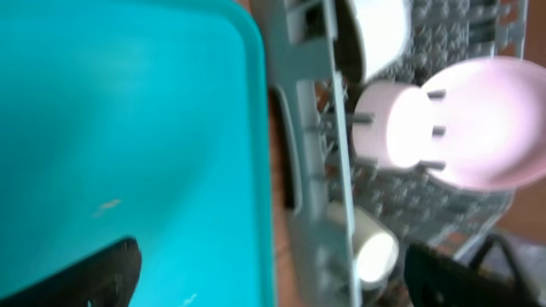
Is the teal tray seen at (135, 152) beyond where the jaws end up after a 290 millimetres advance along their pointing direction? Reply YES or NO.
NO

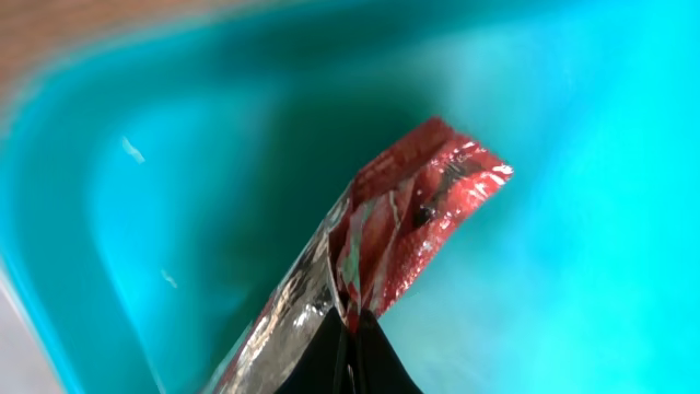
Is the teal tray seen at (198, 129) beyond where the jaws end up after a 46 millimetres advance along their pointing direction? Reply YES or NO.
NO

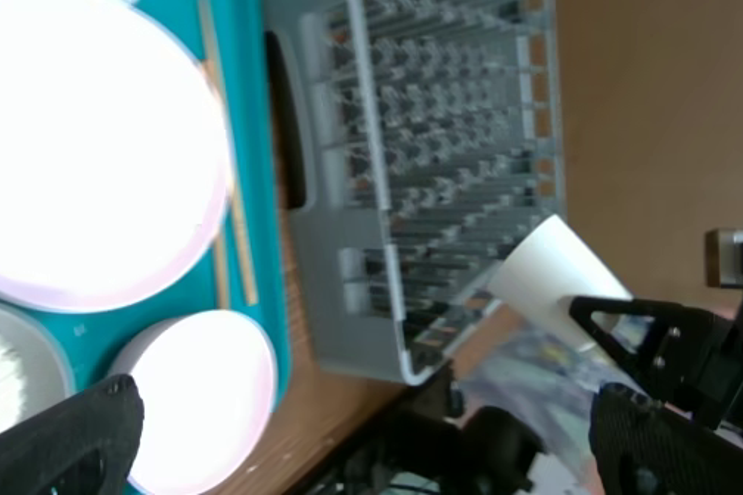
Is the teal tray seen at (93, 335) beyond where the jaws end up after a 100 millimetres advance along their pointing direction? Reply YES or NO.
YES

